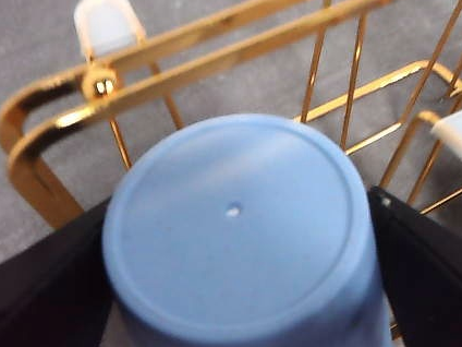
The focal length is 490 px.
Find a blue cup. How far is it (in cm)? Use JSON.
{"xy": [239, 249], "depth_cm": 9.3}
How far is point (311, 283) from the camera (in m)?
0.087
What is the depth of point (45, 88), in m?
0.118
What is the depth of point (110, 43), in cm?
15.1
